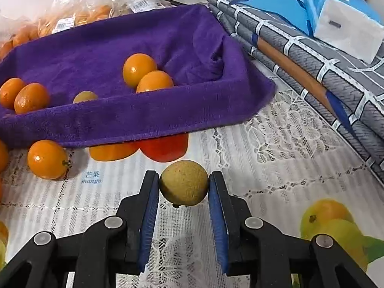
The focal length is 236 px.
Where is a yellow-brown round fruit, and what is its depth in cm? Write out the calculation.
Pixel: (184, 182)
Edges: (182, 160), (185, 206)
Apparent size = sqrt((185 - 182)^2 + (206 - 160)^2) = 46 px
Physical size: about 2.3 cm
Distance = focal length * physical size / apparent size = 236 * 2.3 / 46 = 11.8 cm
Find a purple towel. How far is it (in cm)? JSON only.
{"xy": [103, 49], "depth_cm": 31.3}
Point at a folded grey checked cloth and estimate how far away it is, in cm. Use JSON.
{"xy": [370, 95], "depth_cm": 12.8}
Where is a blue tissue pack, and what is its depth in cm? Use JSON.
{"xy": [343, 15], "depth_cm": 19.3}
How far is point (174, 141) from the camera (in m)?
0.181
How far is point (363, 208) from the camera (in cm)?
11.5
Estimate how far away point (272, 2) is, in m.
0.284
